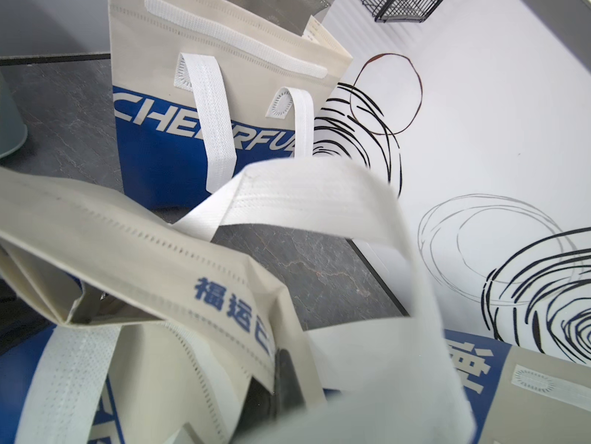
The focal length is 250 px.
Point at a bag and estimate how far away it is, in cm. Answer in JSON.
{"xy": [175, 168], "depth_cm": 28.2}
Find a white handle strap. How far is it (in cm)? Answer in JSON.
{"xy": [197, 77], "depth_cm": 18.3}
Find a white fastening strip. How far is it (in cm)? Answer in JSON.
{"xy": [197, 26], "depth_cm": 17.5}
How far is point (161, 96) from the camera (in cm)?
21.2
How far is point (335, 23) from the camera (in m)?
0.421
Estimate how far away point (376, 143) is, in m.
0.460
